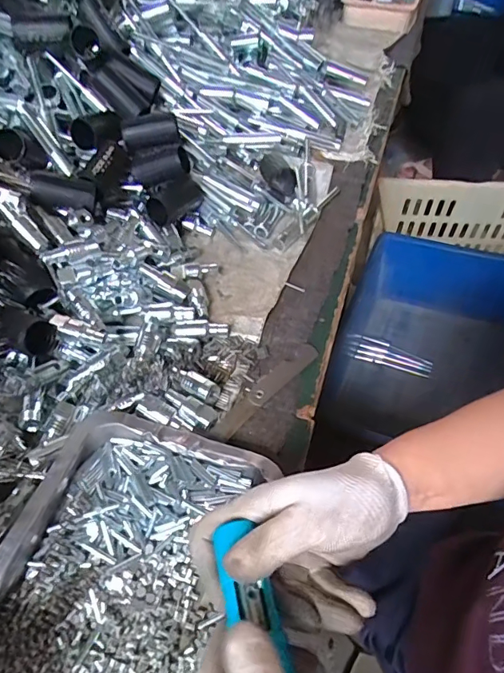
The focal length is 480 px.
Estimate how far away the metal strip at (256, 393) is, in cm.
45.6
